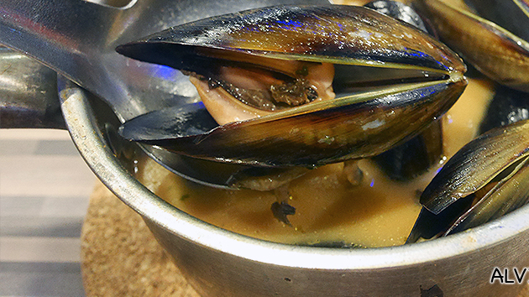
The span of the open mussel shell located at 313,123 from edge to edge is 1.6 in.
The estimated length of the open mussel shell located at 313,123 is 3.5 in.
